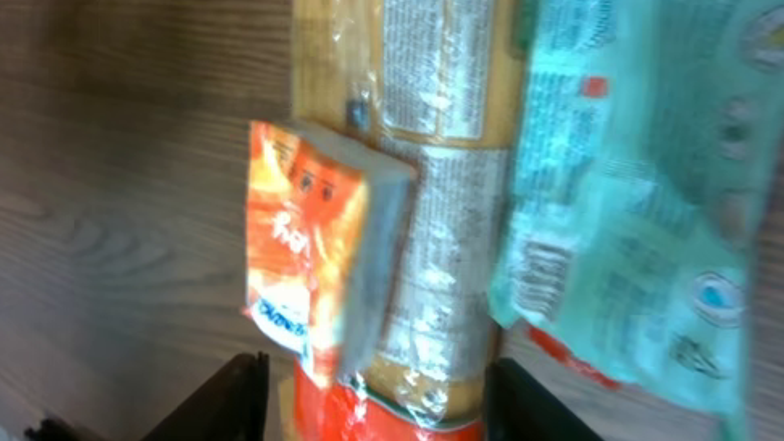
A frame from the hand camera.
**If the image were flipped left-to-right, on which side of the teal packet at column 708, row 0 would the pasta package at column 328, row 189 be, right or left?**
Right

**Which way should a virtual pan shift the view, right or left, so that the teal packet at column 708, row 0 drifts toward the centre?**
Right

